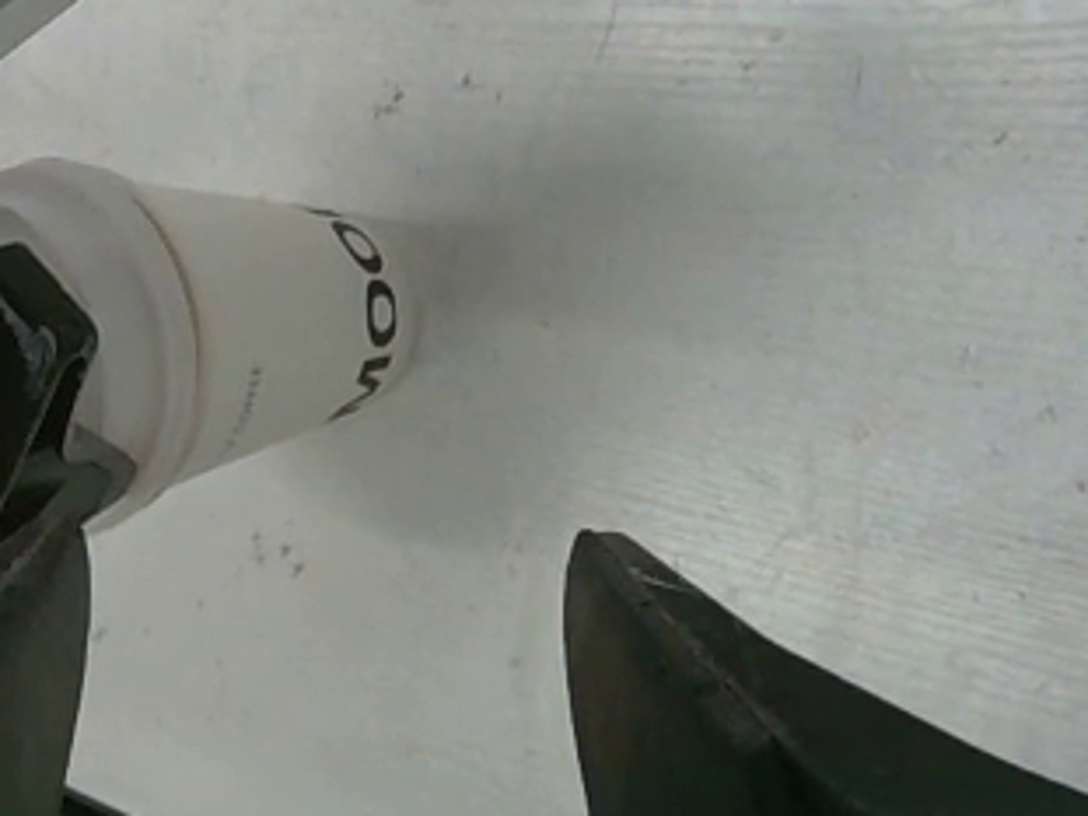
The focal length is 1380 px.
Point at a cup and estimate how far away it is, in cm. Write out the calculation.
Location: (257, 320)
Edges: (123, 520), (185, 190)
Span in pixels = sqrt((185 - 123)^2 + (520 - 190)^2) = 336 px
Physical span ≈ 8.2 cm
Distance from the camera = focal length * physical span / span in pixels = 1380 * 8.2 / 336 = 33.7 cm
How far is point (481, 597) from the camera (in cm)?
41.1
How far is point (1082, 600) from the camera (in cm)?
31.6
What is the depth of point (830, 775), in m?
0.08
